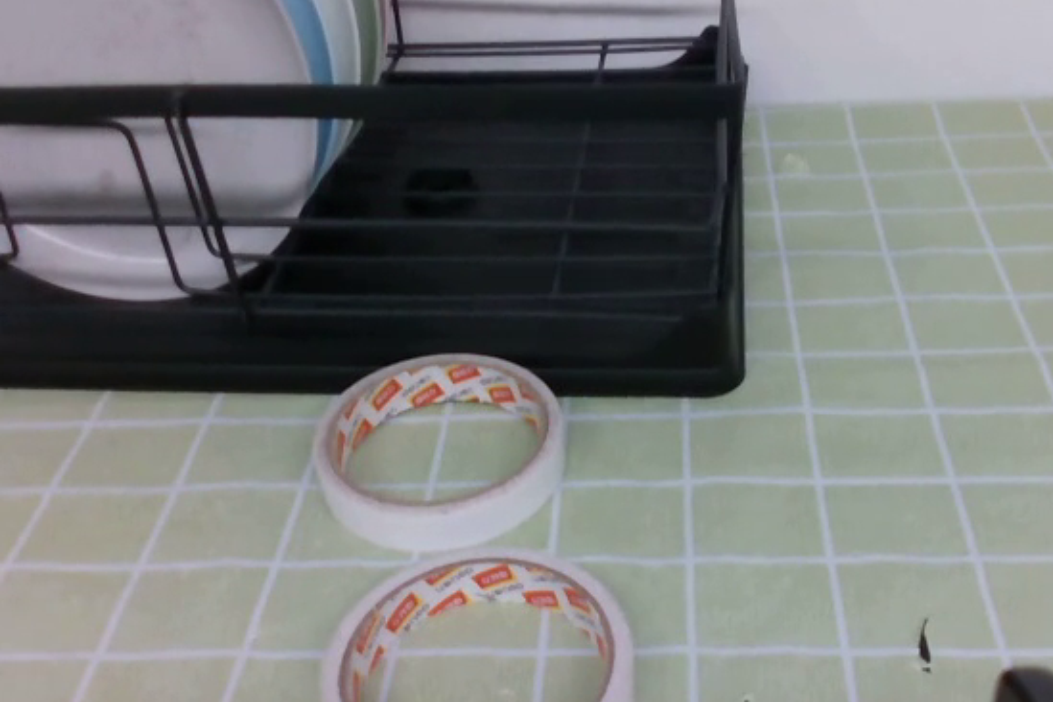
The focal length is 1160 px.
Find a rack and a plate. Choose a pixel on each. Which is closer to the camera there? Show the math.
Rack: at (539, 217), depth ≈ 55.0 cm
Plate: at (135, 20), depth ≈ 49.5 cm
Comparison: 49.5 < 55.0
Closer to the camera: plate
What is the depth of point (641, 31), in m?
0.69
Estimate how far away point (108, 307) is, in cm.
48.5
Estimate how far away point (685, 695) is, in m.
0.37
